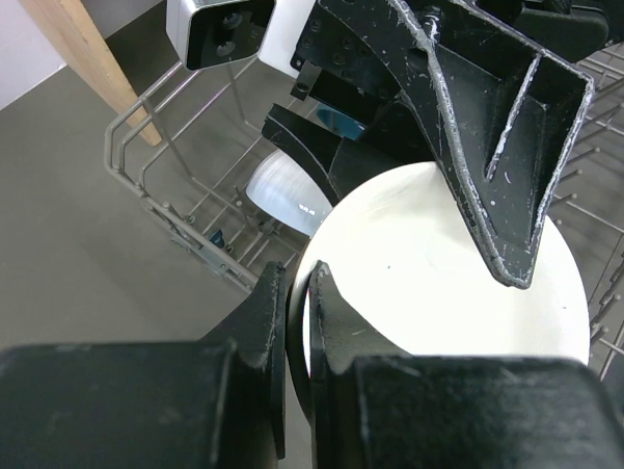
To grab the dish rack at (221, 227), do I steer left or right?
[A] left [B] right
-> A
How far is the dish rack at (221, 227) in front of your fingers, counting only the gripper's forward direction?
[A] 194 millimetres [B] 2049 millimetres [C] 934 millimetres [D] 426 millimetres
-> A
